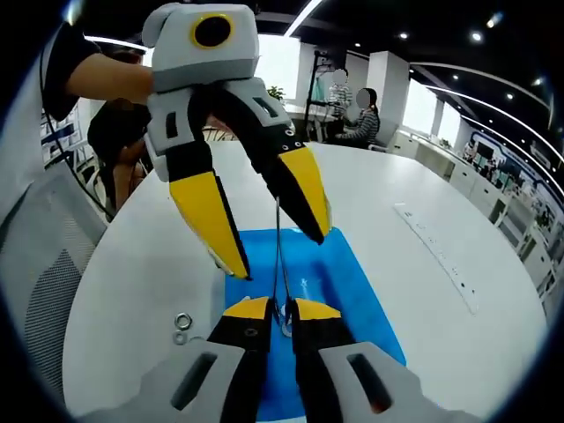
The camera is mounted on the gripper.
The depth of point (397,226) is 30.2 cm.
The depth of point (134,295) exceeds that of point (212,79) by 5.0 cm.
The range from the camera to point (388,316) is 16.3 cm.
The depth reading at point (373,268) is 22.3 cm.
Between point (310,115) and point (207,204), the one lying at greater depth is point (310,115).
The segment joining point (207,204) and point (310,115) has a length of 213.0 cm.
